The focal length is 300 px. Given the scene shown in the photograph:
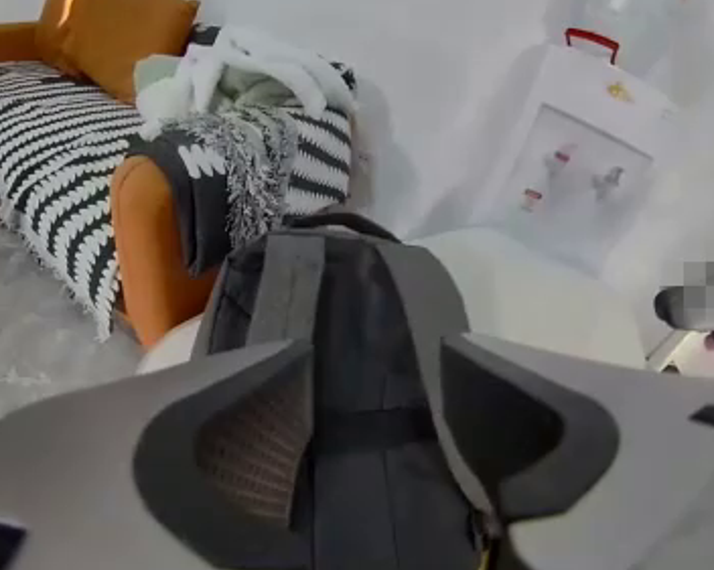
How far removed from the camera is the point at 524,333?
1.330 feet

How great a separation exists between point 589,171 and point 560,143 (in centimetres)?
7.6

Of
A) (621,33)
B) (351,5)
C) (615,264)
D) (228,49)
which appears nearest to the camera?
(621,33)

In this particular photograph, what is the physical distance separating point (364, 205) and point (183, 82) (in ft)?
1.983

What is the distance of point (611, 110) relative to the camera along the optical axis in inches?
13.61

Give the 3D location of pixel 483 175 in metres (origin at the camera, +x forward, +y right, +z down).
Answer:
(0.742, 0.342, -0.278)

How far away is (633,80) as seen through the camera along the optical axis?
0.307 m

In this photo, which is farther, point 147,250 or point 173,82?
point 173,82

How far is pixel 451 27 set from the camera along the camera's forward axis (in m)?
0.547

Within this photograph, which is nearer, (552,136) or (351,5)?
(552,136)

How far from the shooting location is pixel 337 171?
2.073ft

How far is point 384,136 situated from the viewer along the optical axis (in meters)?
0.771

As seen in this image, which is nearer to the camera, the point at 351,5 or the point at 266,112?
the point at 266,112

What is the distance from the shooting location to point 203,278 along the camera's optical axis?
1.277ft

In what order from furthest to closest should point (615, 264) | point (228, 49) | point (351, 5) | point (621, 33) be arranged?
point (615, 264) > point (351, 5) > point (228, 49) > point (621, 33)

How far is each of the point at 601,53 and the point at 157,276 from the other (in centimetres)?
76.4

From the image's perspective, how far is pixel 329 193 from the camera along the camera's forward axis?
2.071ft

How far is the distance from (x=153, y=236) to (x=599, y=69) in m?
0.667

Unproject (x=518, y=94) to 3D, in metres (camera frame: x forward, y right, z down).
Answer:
(0.587, 0.400, -0.437)

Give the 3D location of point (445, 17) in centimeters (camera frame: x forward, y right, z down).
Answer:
(53.5, 22.3, -63.2)

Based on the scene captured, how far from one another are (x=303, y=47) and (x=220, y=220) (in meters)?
0.669

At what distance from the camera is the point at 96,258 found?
0.383m

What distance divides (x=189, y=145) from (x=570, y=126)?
56.4 centimetres
